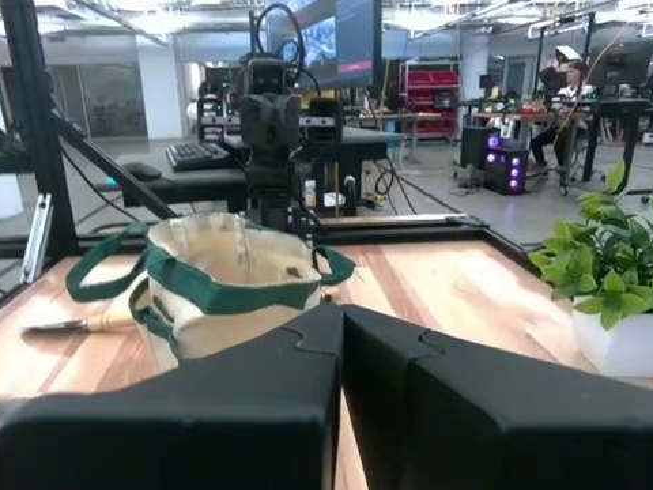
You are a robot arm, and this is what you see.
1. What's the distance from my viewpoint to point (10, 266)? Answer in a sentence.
Relative to the camera, point (10, 266) sits at a depth of 0.660 m.
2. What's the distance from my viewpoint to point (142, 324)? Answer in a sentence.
Relative to the camera, point (142, 324) sits at a depth of 0.306 m.
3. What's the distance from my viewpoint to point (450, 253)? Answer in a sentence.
Relative to the camera, point (450, 253) sits at a depth of 0.739 m.
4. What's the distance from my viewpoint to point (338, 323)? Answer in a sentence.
Relative to the camera, point (338, 323) sits at a depth of 0.084 m.
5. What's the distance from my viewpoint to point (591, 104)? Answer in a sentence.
Relative to the camera, point (591, 104) sits at a depth of 4.613 m.
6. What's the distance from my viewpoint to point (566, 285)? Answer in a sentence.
Relative to the camera, point (566, 285) sits at a depth of 0.394 m.
